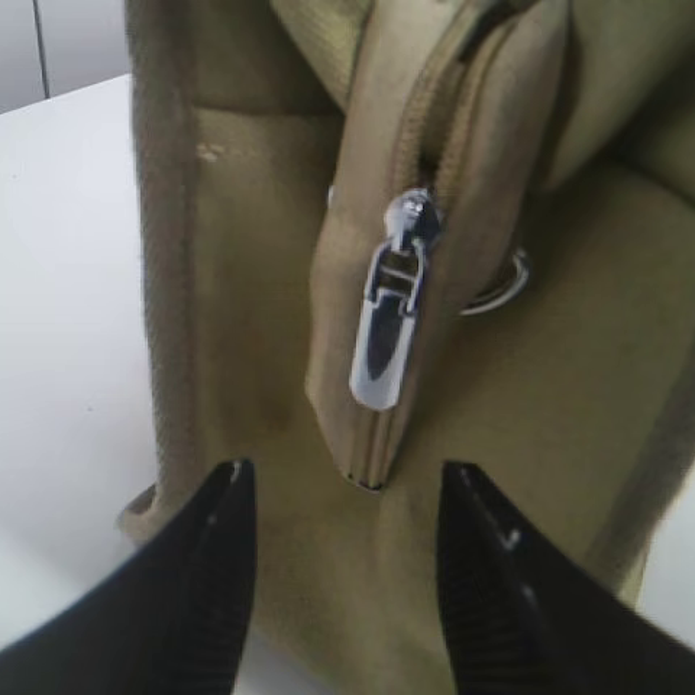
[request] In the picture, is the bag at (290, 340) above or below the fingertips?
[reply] above
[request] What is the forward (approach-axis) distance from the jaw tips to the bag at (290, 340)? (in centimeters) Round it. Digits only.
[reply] 5
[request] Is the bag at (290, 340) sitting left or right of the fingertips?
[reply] left
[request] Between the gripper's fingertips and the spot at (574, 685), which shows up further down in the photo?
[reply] the spot at (574, 685)
